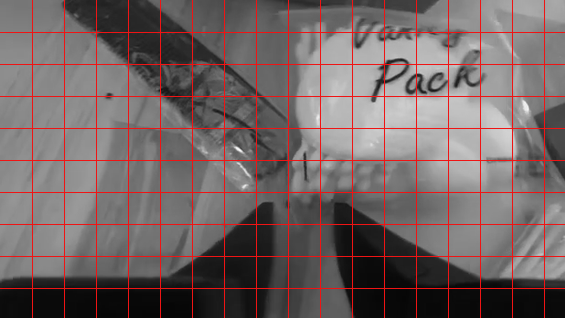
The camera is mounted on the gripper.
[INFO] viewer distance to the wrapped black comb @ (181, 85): 12.5 centimeters.
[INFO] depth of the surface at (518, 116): 13.6 centimeters.
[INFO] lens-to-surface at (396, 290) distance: 6.1 centimeters.
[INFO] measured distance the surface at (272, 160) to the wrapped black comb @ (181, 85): 5.0 centimeters.
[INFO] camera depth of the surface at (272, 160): 11.7 centimeters.
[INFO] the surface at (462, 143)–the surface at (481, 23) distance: 10.2 centimeters.
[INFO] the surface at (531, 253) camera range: 10.7 centimeters.
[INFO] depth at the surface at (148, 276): 9.9 centimeters.
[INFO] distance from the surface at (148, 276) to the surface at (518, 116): 16.8 centimeters.
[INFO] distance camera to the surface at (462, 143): 9.7 centimeters.
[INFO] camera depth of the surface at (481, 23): 15.8 centimeters.
